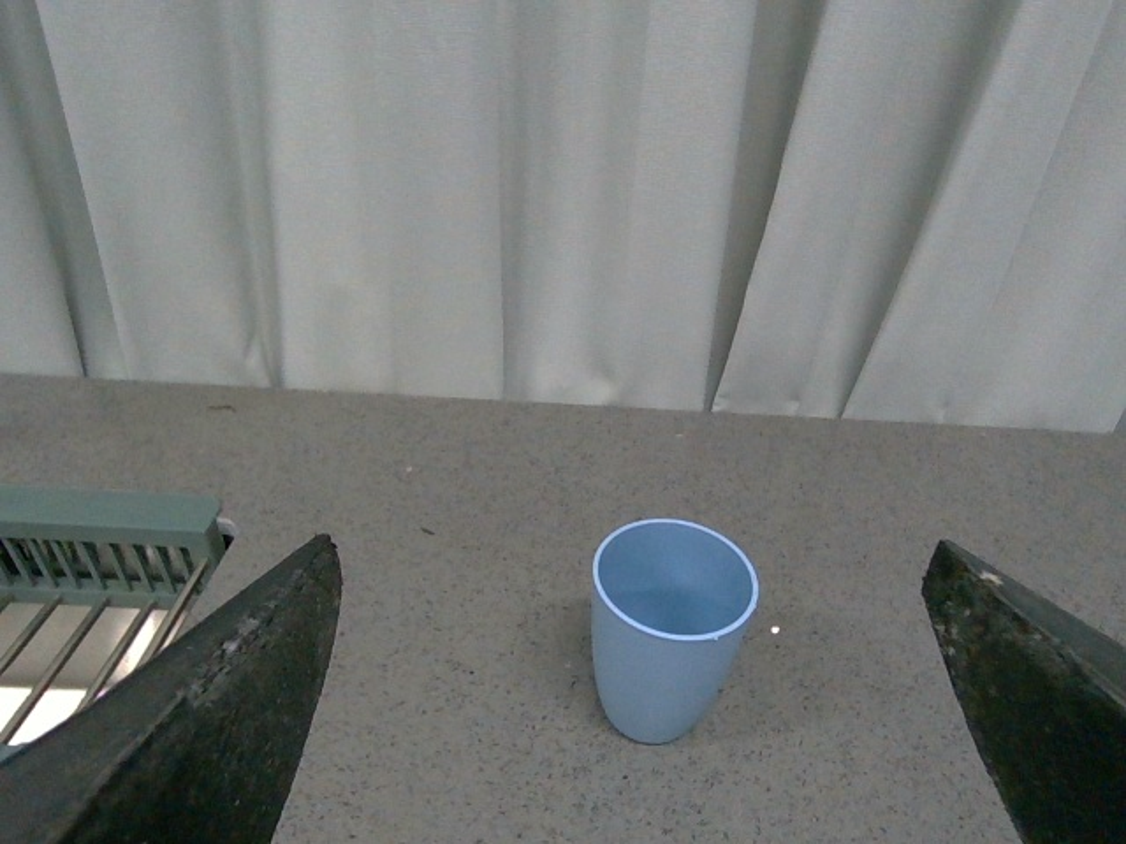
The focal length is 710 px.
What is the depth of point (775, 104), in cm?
53.3
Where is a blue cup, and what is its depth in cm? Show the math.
Location: (674, 602)
Edge pixels: (674, 521), (674, 737)
Size in the image = 737 - 521 = 216 px
Physical size ≈ 11.2 cm
Distance from the camera = focal length × physical size / size in the image = 710 × 11.2 / 216 = 36.8 cm
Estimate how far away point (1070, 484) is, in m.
0.604
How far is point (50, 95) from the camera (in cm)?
54.8
